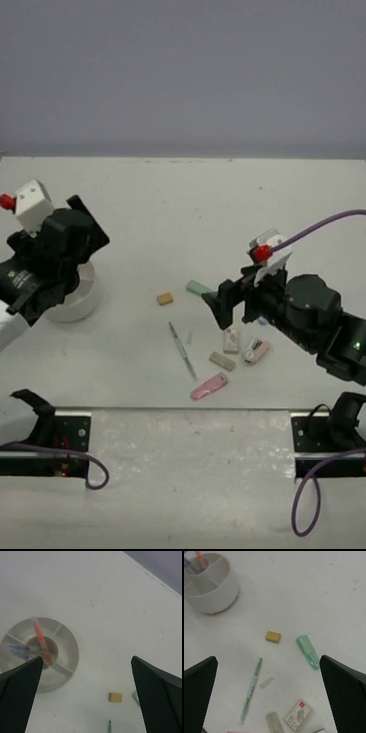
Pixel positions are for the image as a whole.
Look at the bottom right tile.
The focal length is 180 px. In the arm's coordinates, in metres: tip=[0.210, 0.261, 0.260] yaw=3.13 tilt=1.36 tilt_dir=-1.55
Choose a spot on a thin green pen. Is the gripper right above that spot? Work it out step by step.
Thin green pen: pixel (251, 689)
Where the gripper would land: (288, 698)
Gap right in the image ≈ -0.079 m
Gap up in the image ≈ 0.022 m
Image right, in the arm's axes = (cos(yaw), sin(yaw)) = (cos(3.13), sin(3.13)) = (-1.000, 0.012)
Image up, in the arm's axes = (-sin(yaw), cos(yaw)) = (-0.012, -1.000)
Move = gap right × image right + gap up × image up = -0.079 × (-1.000, 0.012) + 0.022 × (-0.012, -1.000) = (0.079, -0.023) m
New position = tip + move = (0.210, 0.261) + (0.079, -0.023) = (0.289, 0.238) m
Distance to move = √(0.079² + (-0.023)²) = 0.082 m
Lined up (within 0.02 m)? 0.082 ≥ 0.02, so no
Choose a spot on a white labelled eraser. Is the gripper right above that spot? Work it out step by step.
White labelled eraser: pixel (297, 715)
Where the gripper would land: (288, 698)
Gap right in the image ≈ 0.017 m
Gap up in the image ≈ -0.034 m
Image right, in the arm's axes = (cos(yaw), sin(yaw)) = (cos(3.13), sin(3.13)) = (-1.000, 0.012)
Image up, in the arm's axes = (-sin(yaw), cos(yaw)) = (-0.012, -1.000)
Move = gap right × image right + gap up × image up = 0.017 × (-1.000, 0.012) + (-0.034) × (-0.012, -1.000) = (-0.017, 0.034) m
New position = tip + move = (0.210, 0.261) + (-0.017, 0.034) = (0.193, 0.295) m
Distance to move = √((-0.017)² + 0.034²) = 0.038 m
Lined up (within 0.02 m)? 0.038 ≥ 0.02, so no
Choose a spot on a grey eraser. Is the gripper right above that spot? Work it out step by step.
Grey eraser: pixel (275, 726)
Where the gripper would land: (288, 698)
Gap right in the image ≈ -0.026 m
Gap up in the image ≈ -0.051 m
Image right, in the arm's axes = (cos(yaw), sin(yaw)) = (cos(3.13), sin(3.13)) = (-1.000, 0.012)
Image up, in the arm's axes = (-sin(yaw), cos(yaw)) = (-0.012, -1.000)
Move = gap right × image right + gap up × image up = -0.026 × (-1.000, 0.012) + (-0.051) × (-0.012, -1.000) = (0.027, 0.051) m
New position = tip + move = (0.210, 0.261) + (0.027, 0.051) = (0.237, 0.312) m
Distance to move = √(0.027² + 0.051²) = 0.058 m
Lined up (within 0.02 m)? 0.058 ≥ 0.02, so no
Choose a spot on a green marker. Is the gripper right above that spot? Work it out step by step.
Green marker: pixel (308, 651)
Where the gripper would land: (288, 698)
Gap right in the image ≈ 0.051 m
Gap up in the image ≈ 0.099 m
Image right, in the arm's axes = (cos(yaw), sin(yaw)) = (cos(3.13), sin(3.13)) = (-1.000, 0.012)
Image up, in the arm's axes = (-sin(yaw), cos(yaw)) = (-0.012, -1.000)
Move = gap right × image right + gap up × image up = 0.051 × (-1.000, 0.012) + 0.099 × (-0.012, -1.000) = (-0.052, -0.098) m
New position = tip + move = (0.210, 0.261) + (-0.052, -0.098) = (0.158, 0.163) m
Distance to move = √((-0.052)² + (-0.098)²) = 0.111 m
Lined up (within 0.02 m)? 0.111 ≥ 0.02, so no
